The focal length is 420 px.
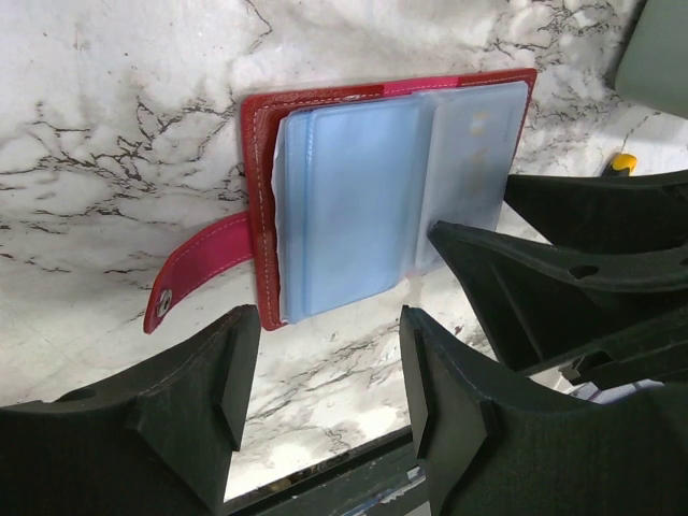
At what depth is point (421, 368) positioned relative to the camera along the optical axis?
112mm

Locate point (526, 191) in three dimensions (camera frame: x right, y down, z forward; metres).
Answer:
(0.098, -0.039, 0.231)

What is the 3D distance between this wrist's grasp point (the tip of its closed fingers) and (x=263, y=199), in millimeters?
51

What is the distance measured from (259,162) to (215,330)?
0.066 meters

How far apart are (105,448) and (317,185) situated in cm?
12.1

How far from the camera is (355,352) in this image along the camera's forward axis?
250 millimetres

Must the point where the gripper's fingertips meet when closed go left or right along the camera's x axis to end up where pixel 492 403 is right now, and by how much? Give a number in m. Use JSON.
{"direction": "right", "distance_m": 0.030}

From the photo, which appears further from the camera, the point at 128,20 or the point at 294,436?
the point at 294,436

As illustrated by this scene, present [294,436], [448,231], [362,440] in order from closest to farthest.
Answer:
[448,231] → [294,436] → [362,440]

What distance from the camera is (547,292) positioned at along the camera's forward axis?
172 mm

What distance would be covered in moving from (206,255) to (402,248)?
0.097m

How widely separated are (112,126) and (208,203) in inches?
1.55

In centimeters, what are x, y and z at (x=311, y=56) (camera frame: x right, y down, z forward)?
(-1.3, -7.3, 14.7)

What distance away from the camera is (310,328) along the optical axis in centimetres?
21.6

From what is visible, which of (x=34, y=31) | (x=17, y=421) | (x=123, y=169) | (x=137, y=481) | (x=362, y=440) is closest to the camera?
(x=17, y=421)

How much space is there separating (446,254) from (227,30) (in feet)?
0.443

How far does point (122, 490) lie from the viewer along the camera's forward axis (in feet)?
0.211

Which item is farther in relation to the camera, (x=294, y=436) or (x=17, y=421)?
(x=294, y=436)

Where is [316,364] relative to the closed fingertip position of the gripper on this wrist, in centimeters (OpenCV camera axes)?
(-1.1, 3.8, 8.5)

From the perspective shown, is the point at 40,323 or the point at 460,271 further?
the point at 460,271

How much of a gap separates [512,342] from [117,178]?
0.564ft

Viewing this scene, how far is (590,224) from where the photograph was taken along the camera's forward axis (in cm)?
21.2

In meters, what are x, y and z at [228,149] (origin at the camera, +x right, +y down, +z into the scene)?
(-0.041, -0.039, 0.146)

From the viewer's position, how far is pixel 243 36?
131 mm

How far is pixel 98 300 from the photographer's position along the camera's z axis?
0.477 feet

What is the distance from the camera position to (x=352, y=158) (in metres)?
0.165

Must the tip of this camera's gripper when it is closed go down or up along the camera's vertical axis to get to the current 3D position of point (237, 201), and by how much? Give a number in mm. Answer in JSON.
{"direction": "up", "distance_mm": 42}
